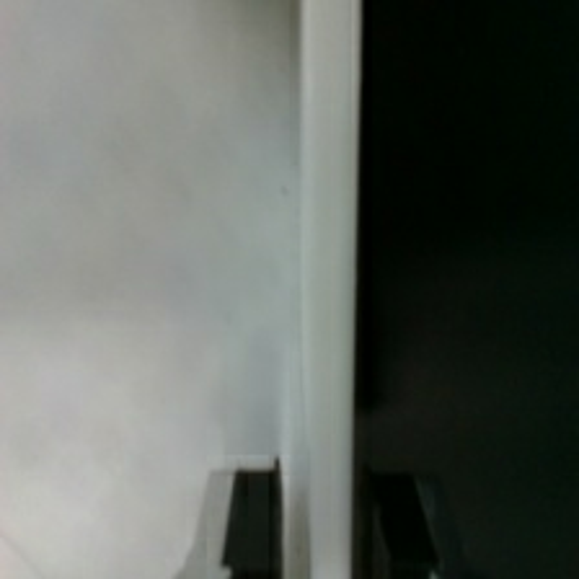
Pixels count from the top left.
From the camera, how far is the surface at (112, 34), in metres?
It's about 0.076 meters away.
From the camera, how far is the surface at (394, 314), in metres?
It's about 0.070 meters away.
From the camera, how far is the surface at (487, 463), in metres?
It's about 0.077 meters away.
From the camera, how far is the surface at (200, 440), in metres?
It's about 0.077 meters away.
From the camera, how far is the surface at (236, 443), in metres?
It's about 0.072 meters away.
